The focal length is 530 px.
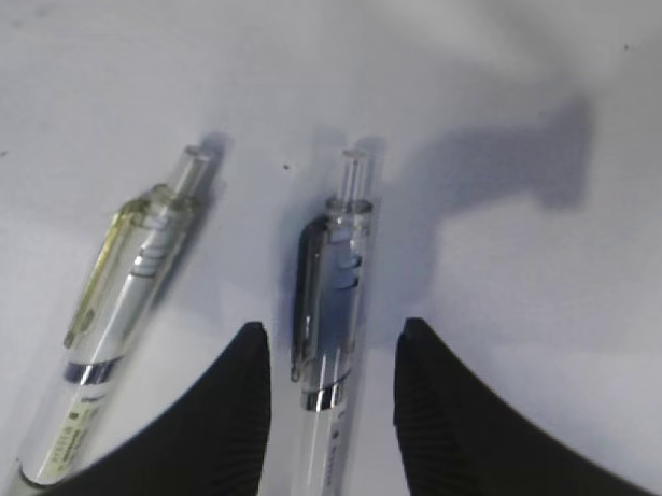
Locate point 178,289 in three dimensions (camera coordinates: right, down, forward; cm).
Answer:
(-3.8, 1.0, 13.1)

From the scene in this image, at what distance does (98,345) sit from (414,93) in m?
0.093

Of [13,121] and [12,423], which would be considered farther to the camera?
[12,423]

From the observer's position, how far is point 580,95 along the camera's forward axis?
11.5cm

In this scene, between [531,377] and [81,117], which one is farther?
[531,377]

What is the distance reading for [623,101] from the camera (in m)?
0.115

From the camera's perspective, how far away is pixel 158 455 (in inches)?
2.79

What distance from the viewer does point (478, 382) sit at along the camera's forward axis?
0.297 feet

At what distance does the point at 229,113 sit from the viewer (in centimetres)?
11.5

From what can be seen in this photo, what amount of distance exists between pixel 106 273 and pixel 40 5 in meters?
0.058

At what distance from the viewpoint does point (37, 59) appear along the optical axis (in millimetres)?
111

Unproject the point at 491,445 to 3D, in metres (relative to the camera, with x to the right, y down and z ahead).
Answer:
(0.021, 0.026, 0.072)

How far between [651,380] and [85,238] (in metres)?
0.147

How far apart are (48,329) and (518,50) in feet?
0.423

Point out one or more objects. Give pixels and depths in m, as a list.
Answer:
- dark-clip pen (329, 322): 0.123 m

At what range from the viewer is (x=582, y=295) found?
0.432 feet

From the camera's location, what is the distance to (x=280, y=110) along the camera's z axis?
11.5 cm

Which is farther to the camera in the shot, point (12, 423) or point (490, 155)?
point (12, 423)
